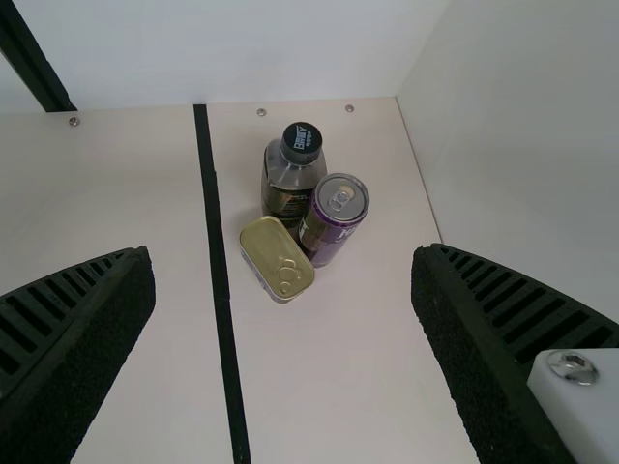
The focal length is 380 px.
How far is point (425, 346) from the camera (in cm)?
48.2
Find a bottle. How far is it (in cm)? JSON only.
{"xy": [295, 166], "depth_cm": 38.3}
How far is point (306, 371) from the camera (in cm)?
44.6
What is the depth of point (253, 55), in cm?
49.6
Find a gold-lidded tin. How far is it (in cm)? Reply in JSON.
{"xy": [284, 273], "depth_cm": 43.8}
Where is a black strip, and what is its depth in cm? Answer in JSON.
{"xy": [239, 439], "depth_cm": 40.8}
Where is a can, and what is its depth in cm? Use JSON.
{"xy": [340, 197], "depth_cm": 36.9}
